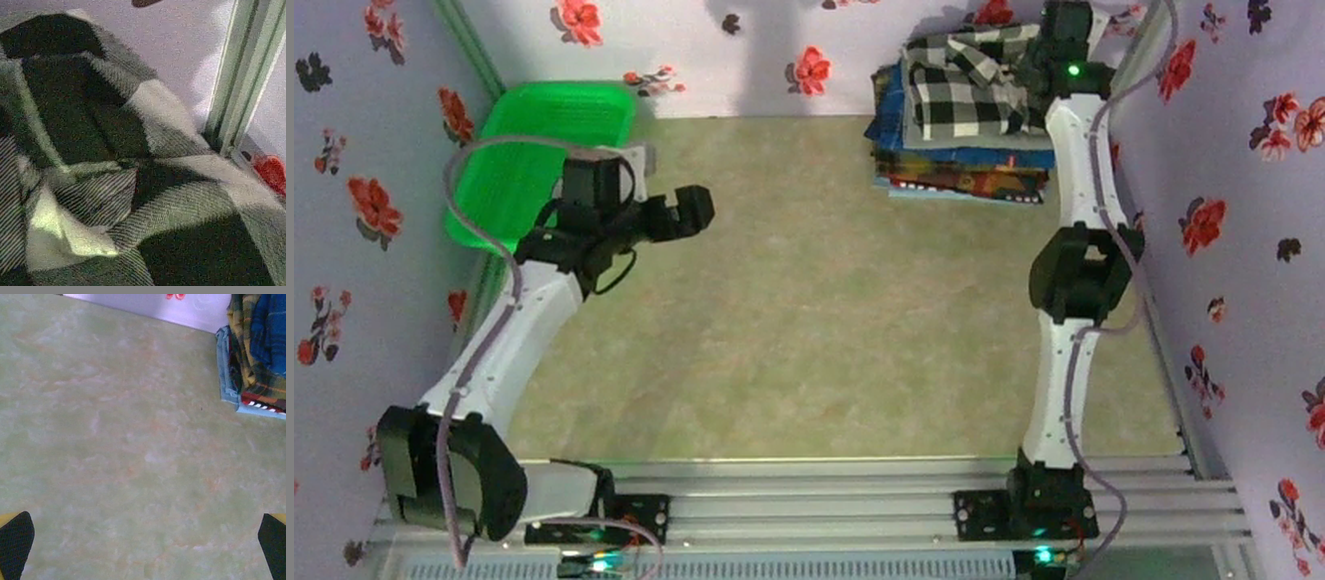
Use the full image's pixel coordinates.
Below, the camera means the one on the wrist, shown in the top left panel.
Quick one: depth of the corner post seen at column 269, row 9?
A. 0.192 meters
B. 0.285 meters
B
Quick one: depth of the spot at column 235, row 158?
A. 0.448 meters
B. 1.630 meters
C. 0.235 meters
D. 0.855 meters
A
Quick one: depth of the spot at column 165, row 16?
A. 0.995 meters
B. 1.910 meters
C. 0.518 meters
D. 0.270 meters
D
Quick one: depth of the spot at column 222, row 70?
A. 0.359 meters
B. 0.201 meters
A
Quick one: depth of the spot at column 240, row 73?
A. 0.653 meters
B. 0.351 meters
B
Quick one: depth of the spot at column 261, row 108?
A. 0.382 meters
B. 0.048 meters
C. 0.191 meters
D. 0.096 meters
A
